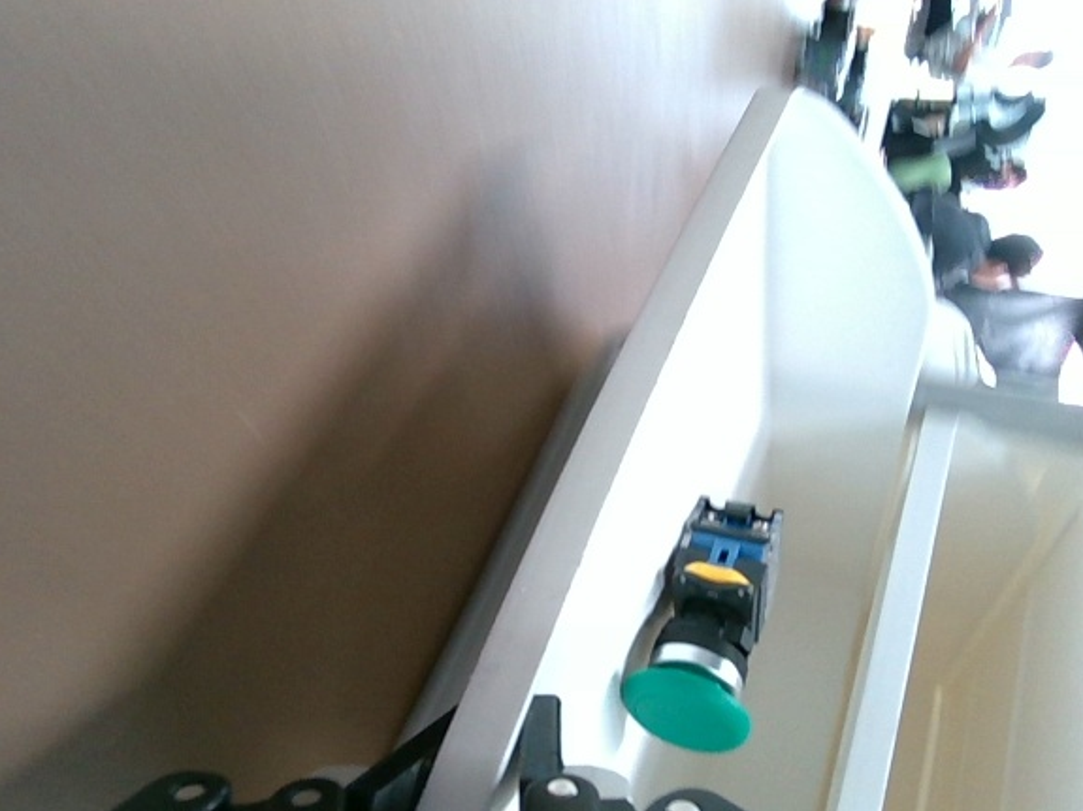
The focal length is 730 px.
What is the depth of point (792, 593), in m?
0.310
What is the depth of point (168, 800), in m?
0.107
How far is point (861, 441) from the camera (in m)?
0.304
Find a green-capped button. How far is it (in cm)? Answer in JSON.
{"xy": [677, 702], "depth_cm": 21.9}
